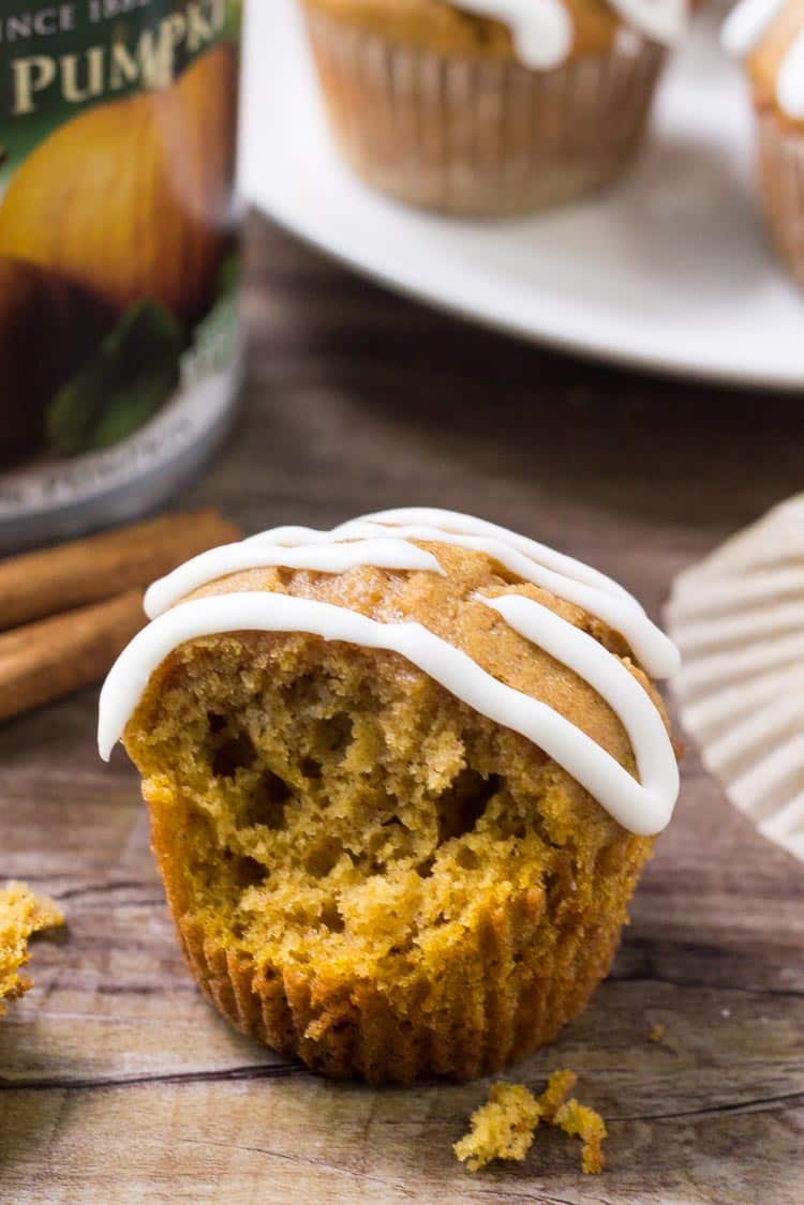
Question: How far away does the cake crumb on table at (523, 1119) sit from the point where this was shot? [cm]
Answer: 27.8

